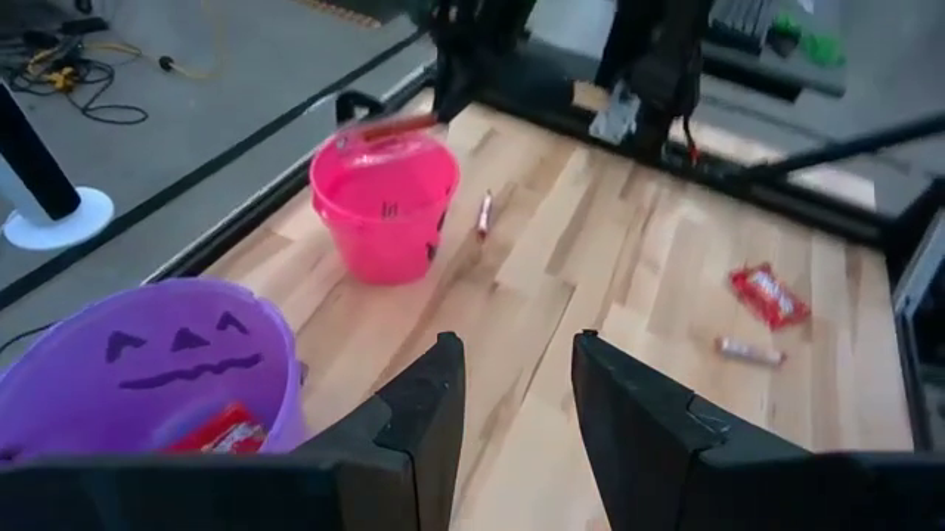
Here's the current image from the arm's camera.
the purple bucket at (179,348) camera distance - 375 mm.
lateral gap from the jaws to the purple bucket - Left by 246 mm.
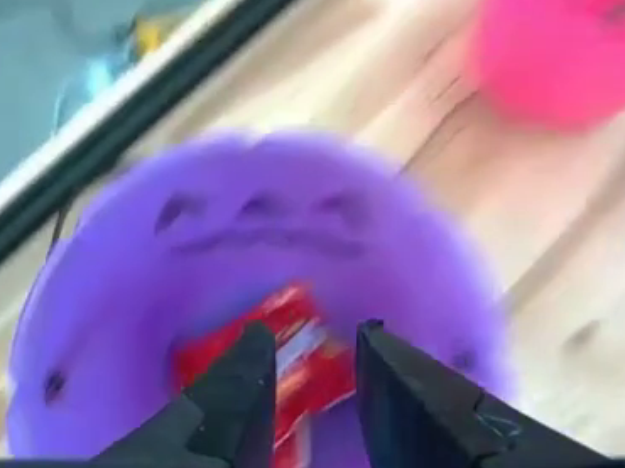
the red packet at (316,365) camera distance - 295 mm.
